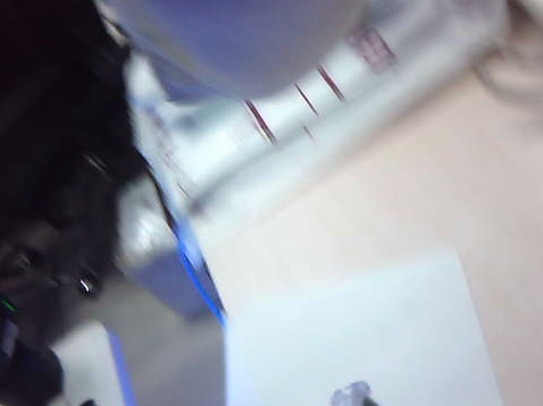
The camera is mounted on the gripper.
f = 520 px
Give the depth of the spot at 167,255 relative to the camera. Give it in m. 1.285 m
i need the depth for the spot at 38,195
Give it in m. 1.447 m
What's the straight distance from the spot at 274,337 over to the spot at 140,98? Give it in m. 0.371 m
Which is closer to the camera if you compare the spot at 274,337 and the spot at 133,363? the spot at 274,337
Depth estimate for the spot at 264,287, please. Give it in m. 0.501 m
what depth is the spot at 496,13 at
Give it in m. 0.530 m
